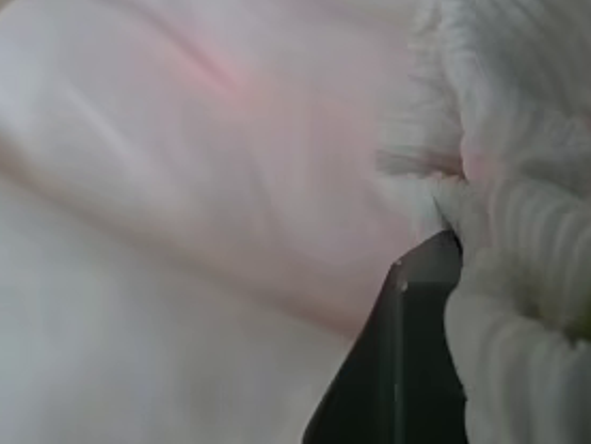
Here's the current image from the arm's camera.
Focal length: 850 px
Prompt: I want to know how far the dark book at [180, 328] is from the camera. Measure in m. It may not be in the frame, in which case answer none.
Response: none

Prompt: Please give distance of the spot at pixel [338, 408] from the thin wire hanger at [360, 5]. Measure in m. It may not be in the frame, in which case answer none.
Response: none

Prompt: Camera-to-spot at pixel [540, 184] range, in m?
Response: The depth of the spot at pixel [540, 184] is 0.067 m.

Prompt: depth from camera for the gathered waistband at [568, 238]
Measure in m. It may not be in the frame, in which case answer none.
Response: From where the picture was taken, the gathered waistband at [568, 238] is about 0.063 m away.

